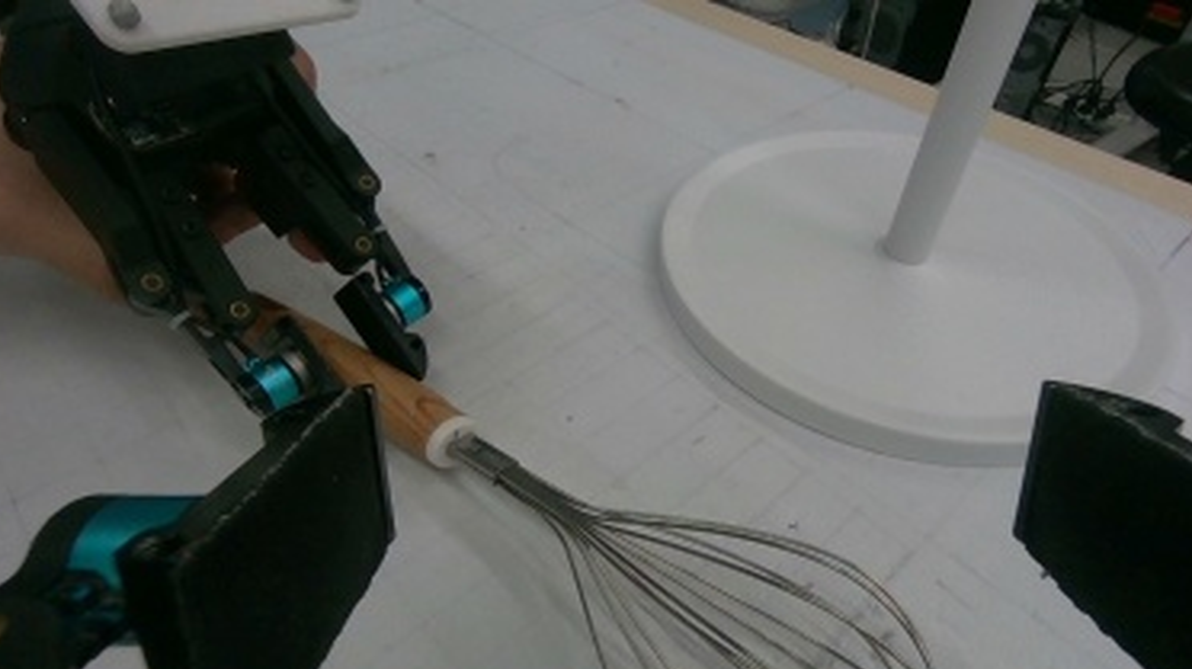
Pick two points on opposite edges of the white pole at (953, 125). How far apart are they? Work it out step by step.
True size: about 1.8 cm
Edge pixels: (931, 116), (978, 136)
Apparent size = sqrt((978 - 931)^2 + (136 - 116)^2) = 51 px
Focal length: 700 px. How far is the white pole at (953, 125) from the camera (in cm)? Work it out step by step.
Depth = focal length * true size / apparent size = 700 * 1.8 / 51 = 24.7 cm
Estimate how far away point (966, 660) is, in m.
0.183
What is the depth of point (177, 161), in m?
0.204
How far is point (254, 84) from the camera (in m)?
0.215
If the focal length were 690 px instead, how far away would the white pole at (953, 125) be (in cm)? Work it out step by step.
Depth = focal length * true size / apparent size = 690 * 1.8 / 51 = 24.4 cm
